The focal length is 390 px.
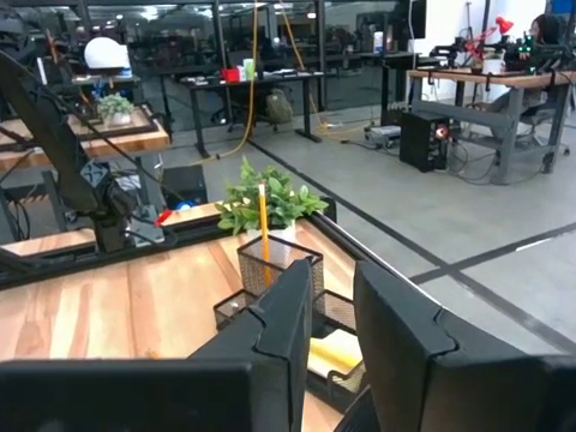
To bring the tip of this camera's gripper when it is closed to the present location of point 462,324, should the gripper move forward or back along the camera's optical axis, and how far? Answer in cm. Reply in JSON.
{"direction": "back", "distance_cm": 4.0}

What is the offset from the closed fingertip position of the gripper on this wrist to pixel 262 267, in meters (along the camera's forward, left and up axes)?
(0.390, 0.047, -0.047)

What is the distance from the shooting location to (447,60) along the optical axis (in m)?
3.414

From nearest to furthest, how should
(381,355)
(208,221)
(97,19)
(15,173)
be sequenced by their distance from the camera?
(381,355) < (208,221) < (15,173) < (97,19)

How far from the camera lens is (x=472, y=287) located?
194.0 centimetres

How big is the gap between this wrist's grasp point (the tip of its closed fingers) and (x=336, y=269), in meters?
0.530

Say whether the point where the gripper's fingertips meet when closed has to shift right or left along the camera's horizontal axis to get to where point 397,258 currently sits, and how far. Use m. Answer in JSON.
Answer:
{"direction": "right", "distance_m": 0.619}

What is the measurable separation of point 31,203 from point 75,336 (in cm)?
245.5

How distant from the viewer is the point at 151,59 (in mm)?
4321

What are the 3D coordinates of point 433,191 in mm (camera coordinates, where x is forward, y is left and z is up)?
(3073, -1166, 197)

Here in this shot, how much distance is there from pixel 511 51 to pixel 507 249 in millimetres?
1817

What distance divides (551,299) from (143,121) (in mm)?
2109

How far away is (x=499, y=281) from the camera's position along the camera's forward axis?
77.43 inches

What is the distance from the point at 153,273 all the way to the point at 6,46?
14.54 inches

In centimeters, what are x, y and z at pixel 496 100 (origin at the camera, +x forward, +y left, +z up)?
(311.9, -171.3, 95.1)

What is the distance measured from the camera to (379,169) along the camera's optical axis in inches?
142.73

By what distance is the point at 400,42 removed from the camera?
392.8 cm

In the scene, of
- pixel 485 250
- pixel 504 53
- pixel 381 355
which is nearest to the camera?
pixel 381 355

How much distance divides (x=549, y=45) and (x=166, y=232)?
11.220 feet

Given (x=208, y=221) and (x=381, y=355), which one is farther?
(x=208, y=221)

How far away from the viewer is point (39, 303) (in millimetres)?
603

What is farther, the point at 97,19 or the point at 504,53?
the point at 97,19

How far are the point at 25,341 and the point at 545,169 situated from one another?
3.821 m

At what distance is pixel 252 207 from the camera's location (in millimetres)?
605

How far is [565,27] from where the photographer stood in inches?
117.14

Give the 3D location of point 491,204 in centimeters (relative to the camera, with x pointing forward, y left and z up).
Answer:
(279.6, -149.2, 8.3)
